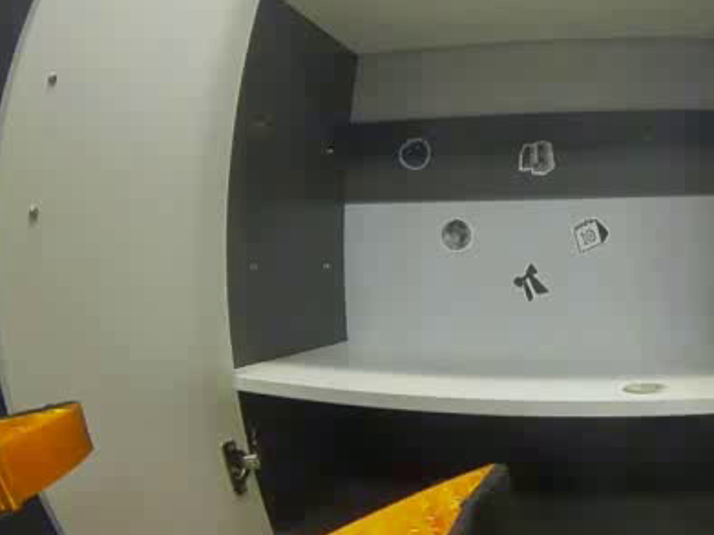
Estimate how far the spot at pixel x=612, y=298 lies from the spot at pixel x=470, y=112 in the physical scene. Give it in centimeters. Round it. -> 32 centimeters
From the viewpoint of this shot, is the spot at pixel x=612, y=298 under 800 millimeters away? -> yes
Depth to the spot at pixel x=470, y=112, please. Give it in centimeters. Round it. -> 71 centimeters
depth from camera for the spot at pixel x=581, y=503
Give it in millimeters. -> 553 millimeters
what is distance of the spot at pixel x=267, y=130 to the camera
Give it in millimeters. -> 615 millimeters
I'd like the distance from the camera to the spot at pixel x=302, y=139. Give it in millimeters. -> 682 millimeters
